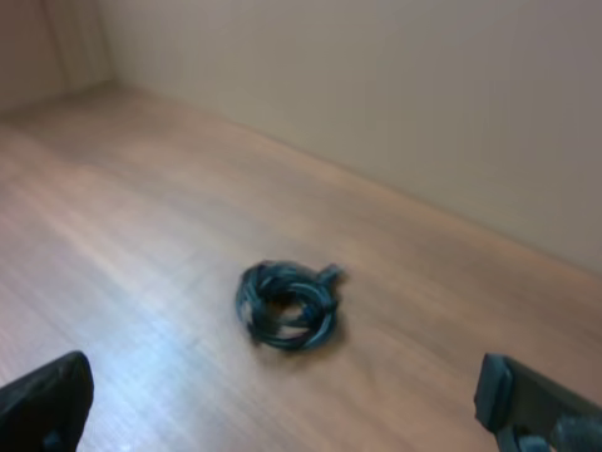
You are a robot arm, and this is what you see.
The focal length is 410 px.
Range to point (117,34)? Looks like 89.5cm.
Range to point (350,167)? Looks like 67.4cm.
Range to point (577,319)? Looks like 45.9cm.
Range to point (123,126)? Looks like 79.3cm.
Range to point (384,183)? Looks like 64.9cm.
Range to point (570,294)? Looks like 48.7cm.
